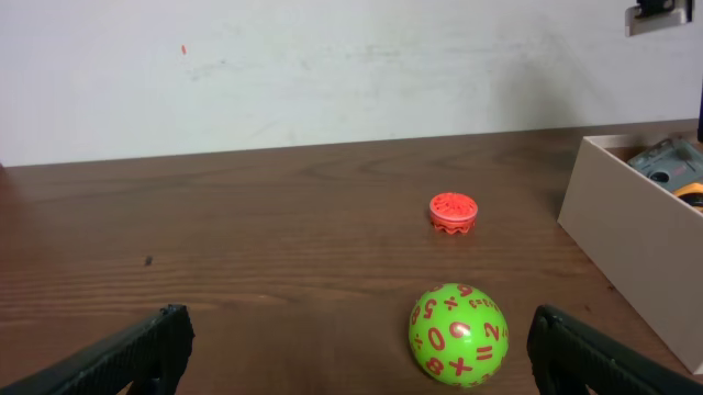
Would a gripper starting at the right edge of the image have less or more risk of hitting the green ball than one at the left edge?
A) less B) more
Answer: B
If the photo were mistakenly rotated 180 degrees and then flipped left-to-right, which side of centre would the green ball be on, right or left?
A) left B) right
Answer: B
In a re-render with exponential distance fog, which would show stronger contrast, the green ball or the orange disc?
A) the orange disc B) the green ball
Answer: B
